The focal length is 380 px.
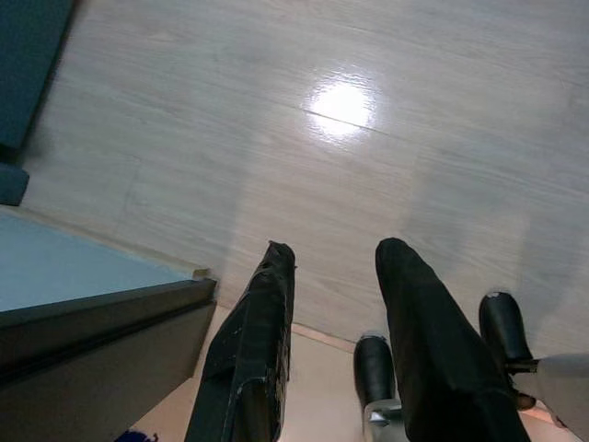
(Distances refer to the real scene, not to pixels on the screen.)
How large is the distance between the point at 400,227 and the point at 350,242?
9.0 centimetres

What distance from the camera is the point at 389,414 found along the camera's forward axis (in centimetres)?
33.9

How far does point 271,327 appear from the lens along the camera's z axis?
67mm

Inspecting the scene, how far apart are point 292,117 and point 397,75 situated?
0.198m

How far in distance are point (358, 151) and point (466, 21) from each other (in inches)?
11.60

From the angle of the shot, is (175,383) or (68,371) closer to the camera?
(68,371)

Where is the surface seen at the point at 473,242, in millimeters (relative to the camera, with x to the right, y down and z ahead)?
(298, 40, 630)

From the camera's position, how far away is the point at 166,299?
1.568 feet

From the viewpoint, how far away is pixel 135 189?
0.696 m

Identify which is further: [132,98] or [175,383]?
[132,98]

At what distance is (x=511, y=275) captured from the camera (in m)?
0.622

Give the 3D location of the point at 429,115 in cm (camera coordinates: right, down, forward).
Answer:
(22.9, -17.9, 64.8)

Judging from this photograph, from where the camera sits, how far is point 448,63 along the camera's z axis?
2.132 ft

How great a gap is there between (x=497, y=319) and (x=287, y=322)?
0.628 meters

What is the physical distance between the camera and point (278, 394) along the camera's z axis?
2.54 inches

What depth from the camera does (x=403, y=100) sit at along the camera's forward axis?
654 millimetres

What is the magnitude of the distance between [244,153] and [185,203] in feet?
0.461

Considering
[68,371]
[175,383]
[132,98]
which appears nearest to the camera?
[68,371]

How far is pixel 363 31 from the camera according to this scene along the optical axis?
2.198ft

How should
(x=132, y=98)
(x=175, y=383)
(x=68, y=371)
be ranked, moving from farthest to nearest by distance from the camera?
(x=132, y=98)
(x=175, y=383)
(x=68, y=371)

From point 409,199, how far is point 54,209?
656 millimetres

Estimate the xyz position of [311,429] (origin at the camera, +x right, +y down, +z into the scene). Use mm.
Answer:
(25, 360, 636)

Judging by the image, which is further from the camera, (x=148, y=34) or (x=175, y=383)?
(x=148, y=34)
